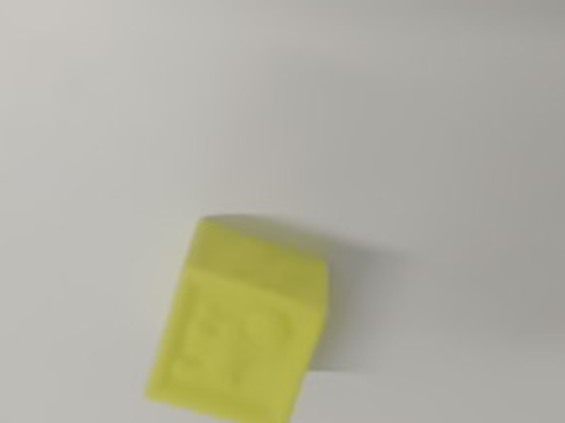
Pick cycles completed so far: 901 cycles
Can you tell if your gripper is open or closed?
No, the gripper isn't visible.

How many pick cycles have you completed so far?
901 cycles

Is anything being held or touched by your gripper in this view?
No gripper fingers are visible in the view, so nothing can be seen being held or touched.

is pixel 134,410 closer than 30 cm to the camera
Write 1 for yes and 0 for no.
0

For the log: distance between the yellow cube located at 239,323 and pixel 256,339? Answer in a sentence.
The direct distance between the yellow cube located at 239,323 and pixel 256,339 works out to 0.9 cm.

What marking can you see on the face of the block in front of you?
It has faint raised or embossed shapes on its face.

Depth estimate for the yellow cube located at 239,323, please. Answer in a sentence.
In camera coordinates, the yellow cube located at 239,323 has a depth of 34.8 cm.

